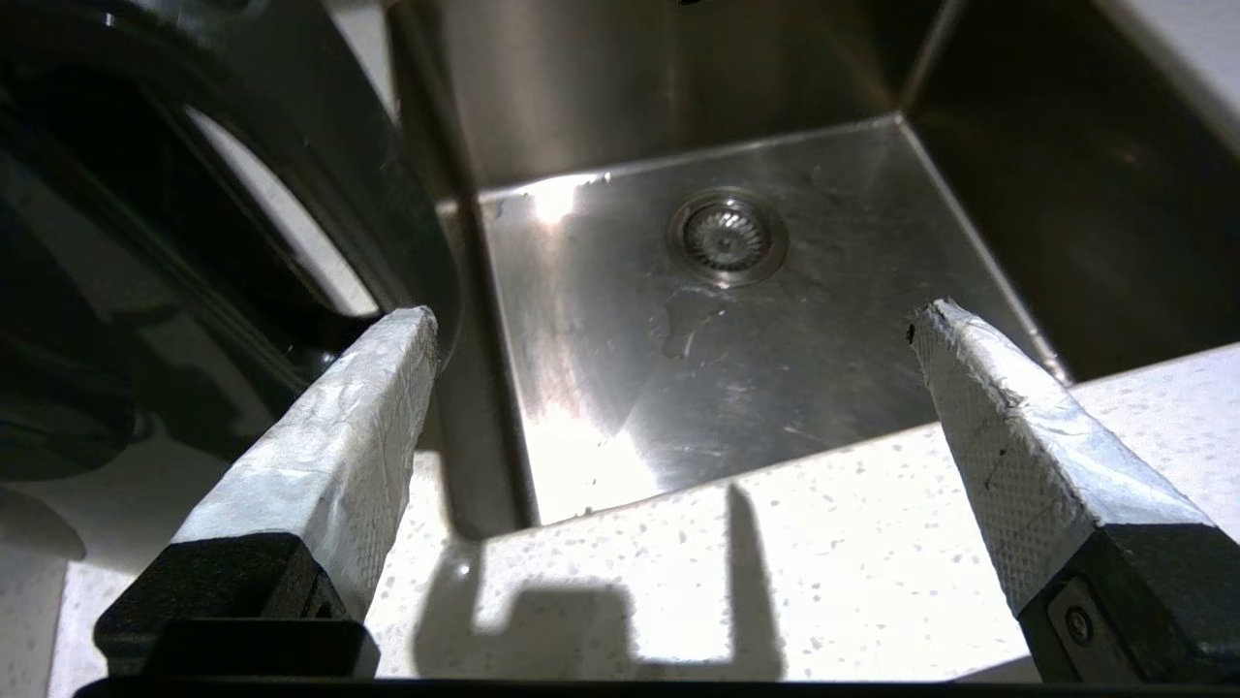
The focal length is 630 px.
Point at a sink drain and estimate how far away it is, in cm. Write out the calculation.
Location: (725, 234)
Opposite edges: (676, 213), (782, 260)
Size in the image = √((782 - 676)² + (260 - 213)²) = 116 px
True size ≈ 11.2 cm
Distance from the camera = focal length · true size / size in the image = 630 · 11.2 / 116 = 60.8 cm
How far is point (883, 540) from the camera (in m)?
0.260
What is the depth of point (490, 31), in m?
0.481
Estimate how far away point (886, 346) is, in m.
0.561
